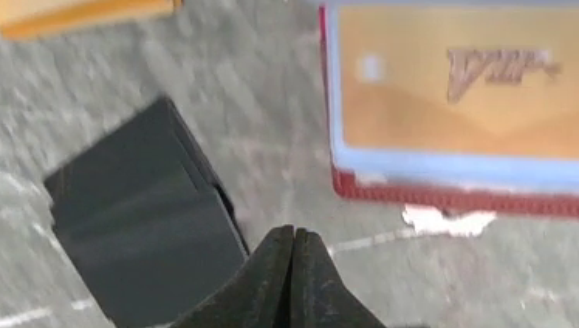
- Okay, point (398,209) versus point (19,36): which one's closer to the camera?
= point (398,209)
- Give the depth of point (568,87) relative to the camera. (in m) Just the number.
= 0.188
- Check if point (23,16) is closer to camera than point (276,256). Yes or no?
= No
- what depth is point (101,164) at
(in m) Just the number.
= 0.287
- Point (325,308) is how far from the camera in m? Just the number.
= 0.096
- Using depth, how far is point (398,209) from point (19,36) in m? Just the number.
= 0.169
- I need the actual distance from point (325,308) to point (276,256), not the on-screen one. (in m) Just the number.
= 0.027
